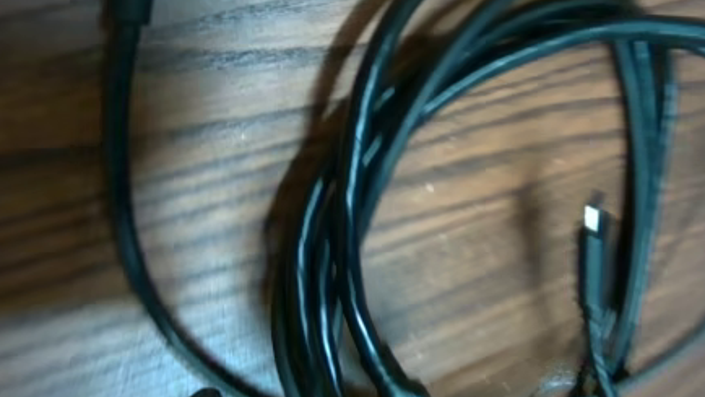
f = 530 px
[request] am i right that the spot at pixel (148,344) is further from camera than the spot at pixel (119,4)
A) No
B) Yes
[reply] B
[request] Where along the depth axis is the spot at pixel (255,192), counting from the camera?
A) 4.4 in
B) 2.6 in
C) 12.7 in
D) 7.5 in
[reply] A
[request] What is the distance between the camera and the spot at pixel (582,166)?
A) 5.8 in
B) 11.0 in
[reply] A
